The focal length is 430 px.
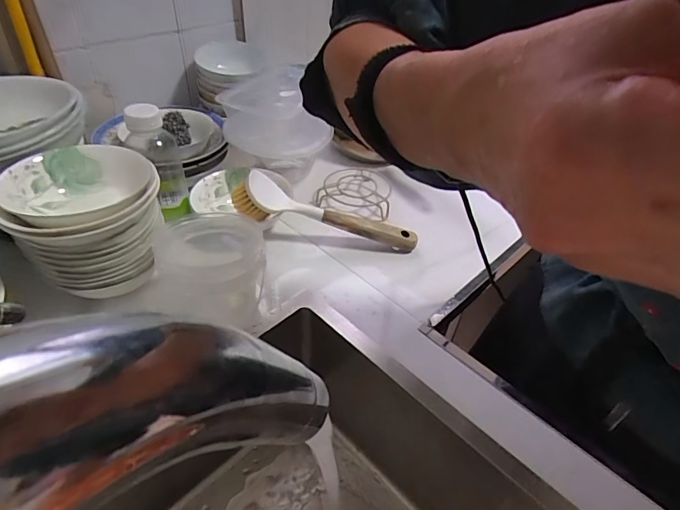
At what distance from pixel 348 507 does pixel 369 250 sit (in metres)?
0.329

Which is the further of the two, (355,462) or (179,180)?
(179,180)

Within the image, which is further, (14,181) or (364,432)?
(364,432)

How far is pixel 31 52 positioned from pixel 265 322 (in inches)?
19.95

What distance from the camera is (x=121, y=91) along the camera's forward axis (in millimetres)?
817

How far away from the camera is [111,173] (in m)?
0.486

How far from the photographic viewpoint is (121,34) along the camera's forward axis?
75.0cm

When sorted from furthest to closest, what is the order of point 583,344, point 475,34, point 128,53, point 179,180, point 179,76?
point 179,76
point 128,53
point 179,180
point 583,344
point 475,34

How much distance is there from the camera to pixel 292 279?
53.8 cm

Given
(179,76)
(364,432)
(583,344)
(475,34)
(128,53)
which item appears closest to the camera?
(475,34)

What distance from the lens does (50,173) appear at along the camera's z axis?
47.0 centimetres

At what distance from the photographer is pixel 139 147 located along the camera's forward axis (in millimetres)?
612

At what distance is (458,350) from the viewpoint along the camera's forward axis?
1.584ft

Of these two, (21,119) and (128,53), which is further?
(128,53)

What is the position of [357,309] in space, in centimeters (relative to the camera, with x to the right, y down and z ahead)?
(2.2, 6.6, 51.1)

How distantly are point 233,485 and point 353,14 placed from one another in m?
0.540

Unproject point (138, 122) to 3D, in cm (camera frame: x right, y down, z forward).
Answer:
(-23.9, -15.6, 50.5)

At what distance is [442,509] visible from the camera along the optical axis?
488 millimetres

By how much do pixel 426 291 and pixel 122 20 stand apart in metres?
0.670

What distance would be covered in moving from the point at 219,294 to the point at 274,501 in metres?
0.271

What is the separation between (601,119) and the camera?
91 millimetres

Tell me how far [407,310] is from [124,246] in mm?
323

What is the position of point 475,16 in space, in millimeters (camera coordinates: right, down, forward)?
(78, -137, 245)
